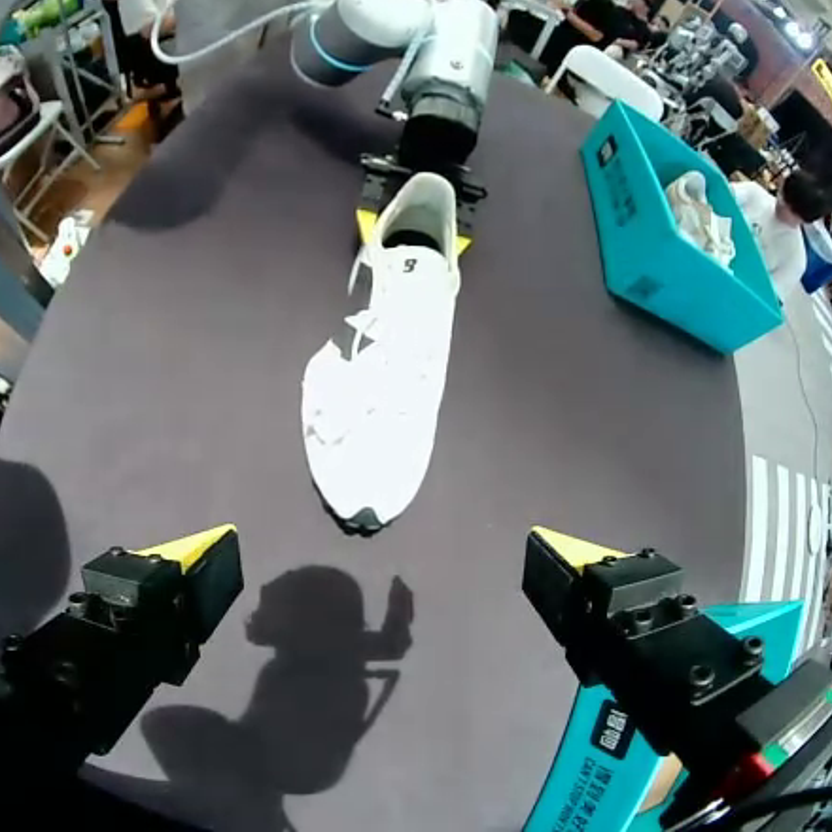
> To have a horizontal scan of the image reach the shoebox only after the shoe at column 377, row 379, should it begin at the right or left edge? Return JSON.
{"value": "left"}
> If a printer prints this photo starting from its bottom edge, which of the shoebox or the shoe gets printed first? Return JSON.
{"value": "the shoe"}
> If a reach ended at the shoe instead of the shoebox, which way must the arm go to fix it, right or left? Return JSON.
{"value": "right"}
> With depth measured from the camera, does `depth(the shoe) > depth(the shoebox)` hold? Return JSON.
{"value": "no"}
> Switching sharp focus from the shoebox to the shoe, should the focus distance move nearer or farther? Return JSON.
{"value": "nearer"}
